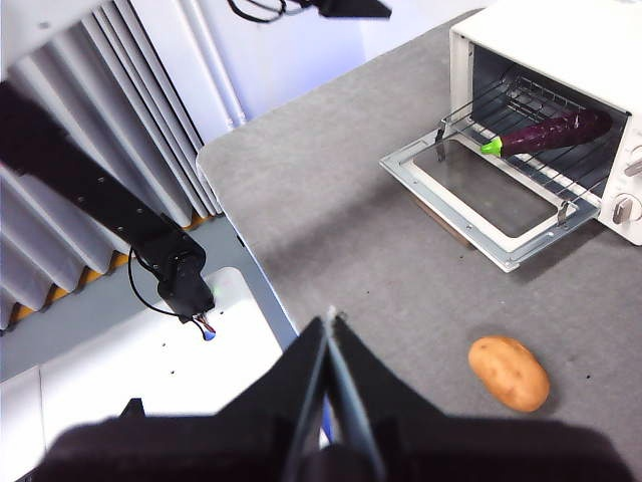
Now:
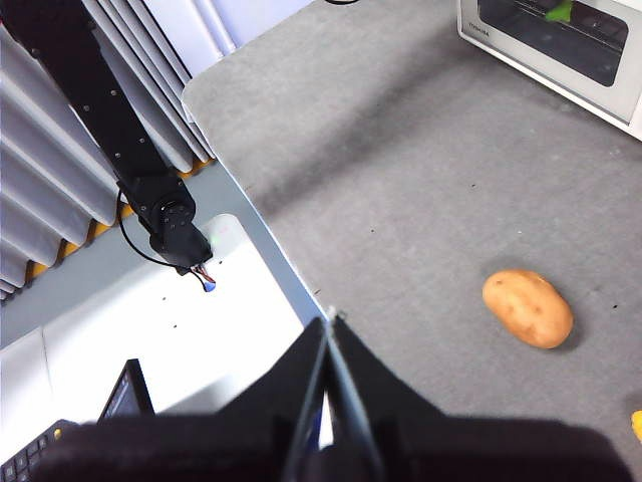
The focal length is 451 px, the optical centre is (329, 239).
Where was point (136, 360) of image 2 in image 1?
[139, 400]
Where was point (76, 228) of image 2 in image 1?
[68, 274]
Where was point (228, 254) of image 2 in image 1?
[229, 306]
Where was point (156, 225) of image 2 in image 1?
[168, 273]
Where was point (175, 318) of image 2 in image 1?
[174, 366]
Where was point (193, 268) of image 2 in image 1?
[194, 317]
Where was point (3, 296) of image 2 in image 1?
out of view
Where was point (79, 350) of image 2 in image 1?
[75, 391]
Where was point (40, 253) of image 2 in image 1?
[29, 296]
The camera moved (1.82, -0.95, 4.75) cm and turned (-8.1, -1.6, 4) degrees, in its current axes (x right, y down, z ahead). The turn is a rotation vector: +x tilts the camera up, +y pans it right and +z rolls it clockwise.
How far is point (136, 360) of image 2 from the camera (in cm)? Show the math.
Match in image 1: (139, 400)
Lens distortion: small
Corrected for the turn = (139, 400) rotated by (8.1, 1.6, -4) degrees = (170, 341)
Disparity in x = 170 - 136 = 34 px
Pixels from centre = 170 - 329 = -159 px
Depth = (focal length · move right - pixels from centre · move ahead) / disparity = (451 · 1.82 - (-159) · 4.75) / 34 = (820.82 - (-755.25)) / 34 = 1576.07 / 34 = 46.4 cm
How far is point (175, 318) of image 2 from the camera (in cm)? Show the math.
Match in image 1: (174, 366)
Lens distortion: small
Corrected for the turn = (174, 366) rotated by (8.1, 1.6, -4) degrees = (199, 308)
Disparity in x = 199 - 175 = 24 px
Pixels from centre = 199 - 329 = -130 px
Depth = (focal length · move right - pixels from centre · move ahead) / disparity = (451 · 1.82 - (-130) · 4.75) / 24 = (820.82 - (-617.5)) / 24 = 1438.32 / 24 = 59.9 cm
